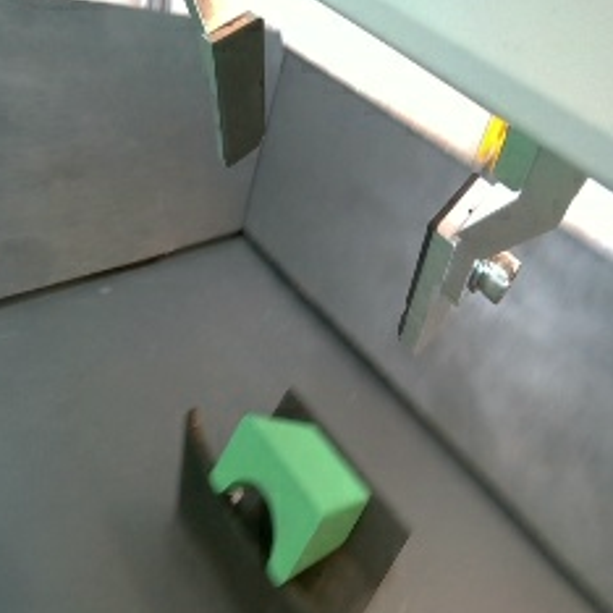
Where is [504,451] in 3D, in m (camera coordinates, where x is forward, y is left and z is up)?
(0.369, -0.176, -0.097)

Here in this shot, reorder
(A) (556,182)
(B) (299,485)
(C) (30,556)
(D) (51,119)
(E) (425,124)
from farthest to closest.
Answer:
(E) (425,124)
(D) (51,119)
(C) (30,556)
(B) (299,485)
(A) (556,182)

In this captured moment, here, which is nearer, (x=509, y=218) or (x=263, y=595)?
(x=509, y=218)

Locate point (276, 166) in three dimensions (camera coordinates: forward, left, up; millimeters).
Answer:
(535, 40, 137)

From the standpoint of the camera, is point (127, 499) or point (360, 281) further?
point (360, 281)

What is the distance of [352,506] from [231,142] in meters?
0.179

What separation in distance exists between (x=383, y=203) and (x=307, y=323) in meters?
0.137

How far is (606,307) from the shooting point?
379 millimetres

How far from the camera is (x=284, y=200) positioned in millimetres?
515

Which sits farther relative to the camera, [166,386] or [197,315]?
[197,315]

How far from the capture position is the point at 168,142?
17.98 inches

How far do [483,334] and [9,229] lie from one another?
1.444 ft

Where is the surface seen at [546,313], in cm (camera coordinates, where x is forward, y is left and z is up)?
(39.2, -22.6, -0.5)

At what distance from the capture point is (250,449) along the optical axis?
219 mm

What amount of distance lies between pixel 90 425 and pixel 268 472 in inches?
6.55

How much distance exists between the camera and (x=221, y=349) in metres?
0.389

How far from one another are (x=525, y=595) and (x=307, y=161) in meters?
0.404

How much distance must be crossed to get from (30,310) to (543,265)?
0.479 m

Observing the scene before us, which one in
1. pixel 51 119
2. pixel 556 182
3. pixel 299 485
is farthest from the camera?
pixel 51 119

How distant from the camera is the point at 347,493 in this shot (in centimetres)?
25.2

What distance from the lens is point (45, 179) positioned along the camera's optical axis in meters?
0.369

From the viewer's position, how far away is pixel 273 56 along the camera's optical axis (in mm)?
577

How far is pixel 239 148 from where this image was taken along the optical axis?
158 millimetres
